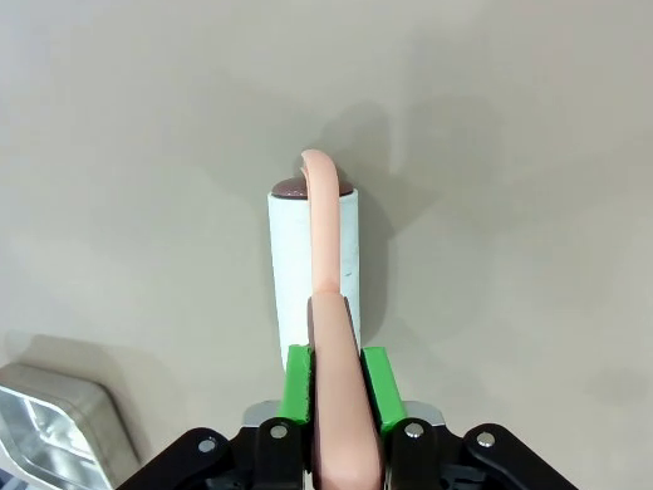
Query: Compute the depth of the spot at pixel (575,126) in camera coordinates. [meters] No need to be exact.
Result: The camera is 0.20 meters from the spot at pixel (575,126).
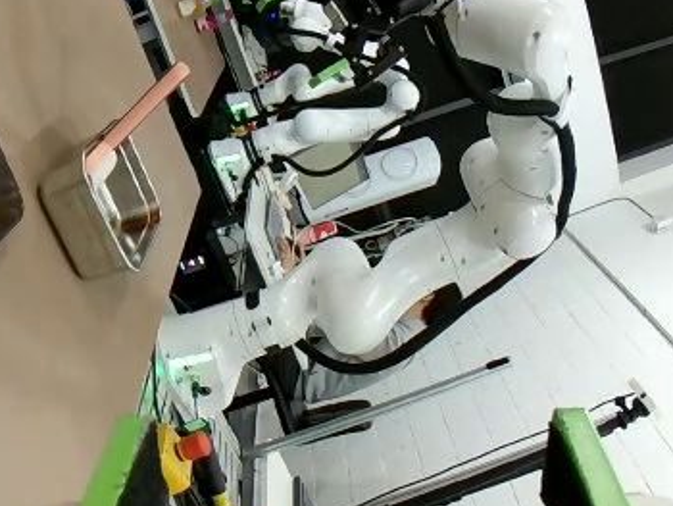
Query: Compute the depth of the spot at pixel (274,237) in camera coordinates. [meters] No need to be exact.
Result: The camera is 2.64 meters from the spot at pixel (274,237).
